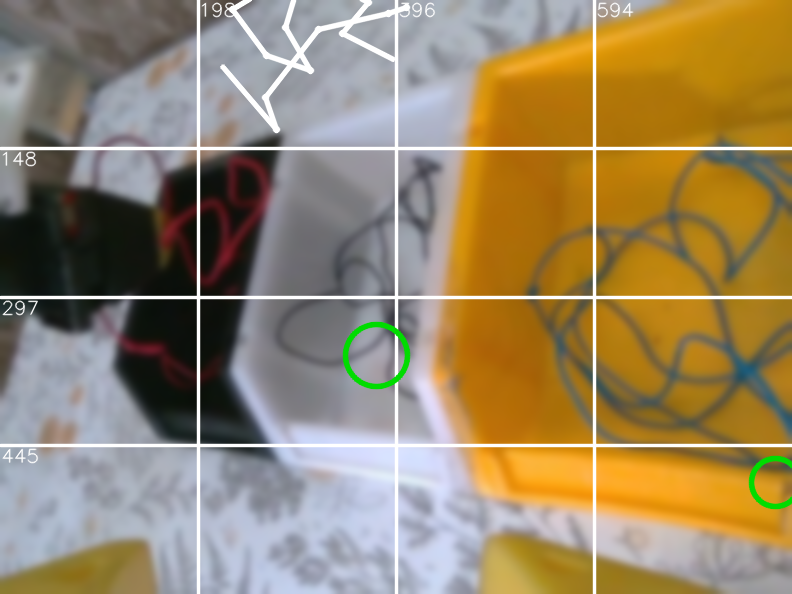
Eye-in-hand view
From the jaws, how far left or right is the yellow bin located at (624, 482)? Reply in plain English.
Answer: Roughly 110 millimeters to the right for the yellow bin located at (624, 482).
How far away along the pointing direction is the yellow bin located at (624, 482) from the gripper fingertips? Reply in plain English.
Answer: The yellow bin located at (624, 482) is 103 millimeters ahead.
